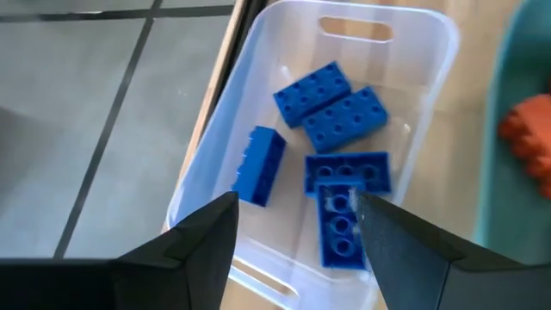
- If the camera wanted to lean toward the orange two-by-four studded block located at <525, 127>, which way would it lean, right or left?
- Right
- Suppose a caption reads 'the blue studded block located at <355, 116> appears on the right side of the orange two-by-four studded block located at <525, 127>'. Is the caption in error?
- Yes
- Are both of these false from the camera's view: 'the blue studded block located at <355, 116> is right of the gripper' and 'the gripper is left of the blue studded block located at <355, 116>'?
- No
